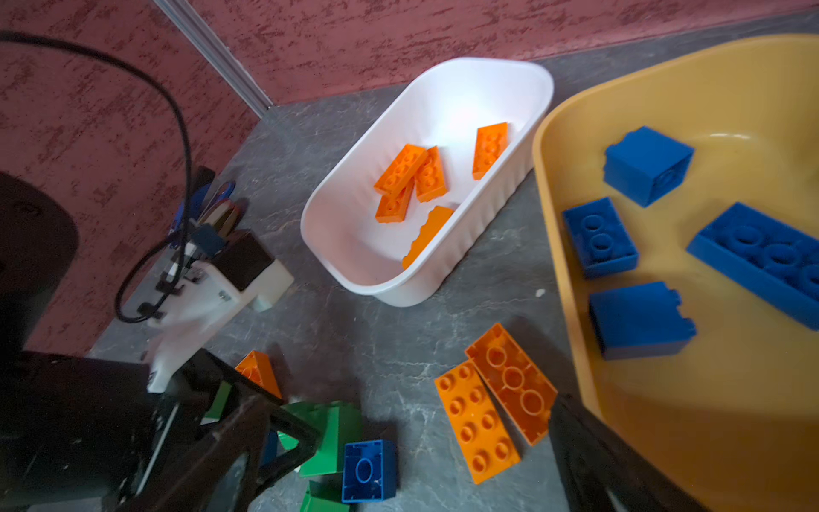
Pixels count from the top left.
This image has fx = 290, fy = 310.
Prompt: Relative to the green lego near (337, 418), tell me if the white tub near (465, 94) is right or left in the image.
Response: Right

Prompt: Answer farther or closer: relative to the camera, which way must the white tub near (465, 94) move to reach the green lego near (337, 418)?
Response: Closer

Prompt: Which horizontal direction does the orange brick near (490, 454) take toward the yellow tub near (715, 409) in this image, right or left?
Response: Right

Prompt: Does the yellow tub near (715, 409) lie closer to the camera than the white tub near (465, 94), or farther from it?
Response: Closer

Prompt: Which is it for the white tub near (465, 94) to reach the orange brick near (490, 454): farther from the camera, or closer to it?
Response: Closer

